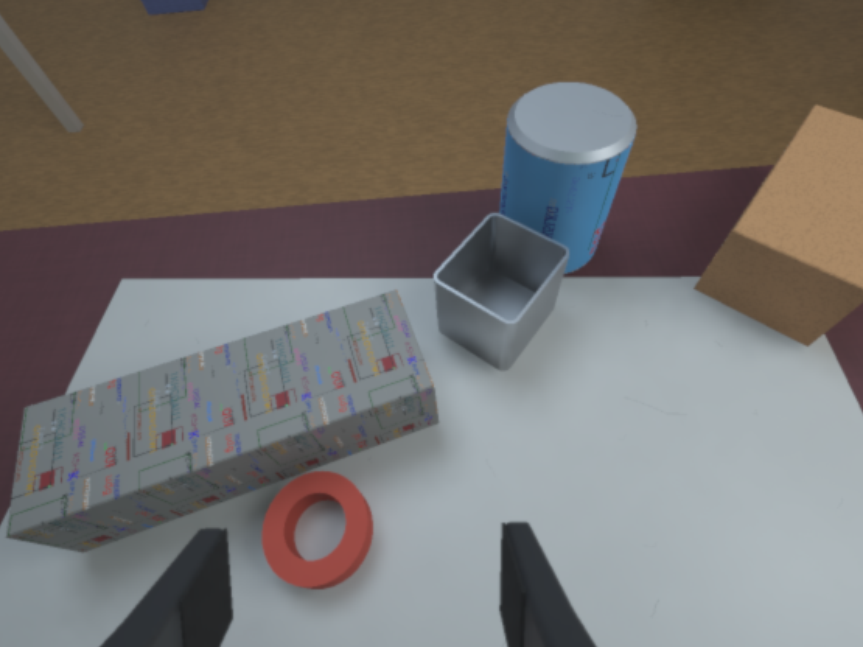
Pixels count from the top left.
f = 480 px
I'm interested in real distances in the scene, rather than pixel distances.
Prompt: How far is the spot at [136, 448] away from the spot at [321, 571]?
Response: ~110 mm

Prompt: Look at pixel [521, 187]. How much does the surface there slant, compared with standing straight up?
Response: ~0°

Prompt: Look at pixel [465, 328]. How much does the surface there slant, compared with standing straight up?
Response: ~0°

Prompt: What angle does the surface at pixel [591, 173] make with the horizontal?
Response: ~90°

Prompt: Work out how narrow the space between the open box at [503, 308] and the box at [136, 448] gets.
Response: ~22 mm

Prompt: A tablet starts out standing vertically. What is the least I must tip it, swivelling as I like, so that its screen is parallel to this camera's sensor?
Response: ~59°

